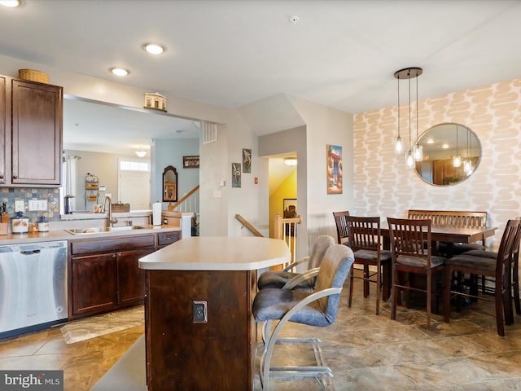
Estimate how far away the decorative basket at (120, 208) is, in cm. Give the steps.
Endpoints: (111, 207), (130, 207)
Actual span ≈ 28.5 cm
Span in the image = 130 - 111 = 19 px
Focal length ≈ 300 px
Depth = focal length * actual span / span in the image = 300 * 28.5 / 19 = 450.0 cm
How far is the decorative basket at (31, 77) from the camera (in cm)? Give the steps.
Endpoints: (18, 73), (49, 78)
Actual span ≈ 30.4 cm
Span in the image = sqrt((49 - 18)^2 + (78 - 73)^2) = 31 px
Depth = focal length * actual span / span in the image = 300 * 30.4 / 31 = 294.2 cm
